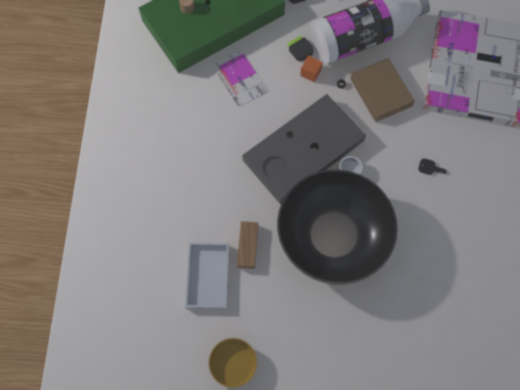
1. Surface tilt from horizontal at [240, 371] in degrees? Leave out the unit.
0
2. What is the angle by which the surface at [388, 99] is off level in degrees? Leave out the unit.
0
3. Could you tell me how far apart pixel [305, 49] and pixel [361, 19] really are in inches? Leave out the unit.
4
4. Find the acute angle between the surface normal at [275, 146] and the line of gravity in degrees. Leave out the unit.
0
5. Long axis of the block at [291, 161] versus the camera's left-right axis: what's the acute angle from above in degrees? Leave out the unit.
38
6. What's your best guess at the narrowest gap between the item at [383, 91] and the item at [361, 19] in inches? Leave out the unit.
1
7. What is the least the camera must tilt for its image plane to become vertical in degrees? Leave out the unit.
70
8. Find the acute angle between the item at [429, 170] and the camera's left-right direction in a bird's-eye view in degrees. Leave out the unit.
18
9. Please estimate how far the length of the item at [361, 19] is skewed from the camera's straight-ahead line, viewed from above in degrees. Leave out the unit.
68
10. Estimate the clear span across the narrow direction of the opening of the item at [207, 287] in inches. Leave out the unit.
2
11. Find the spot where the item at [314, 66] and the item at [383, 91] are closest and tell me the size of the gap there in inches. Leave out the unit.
2
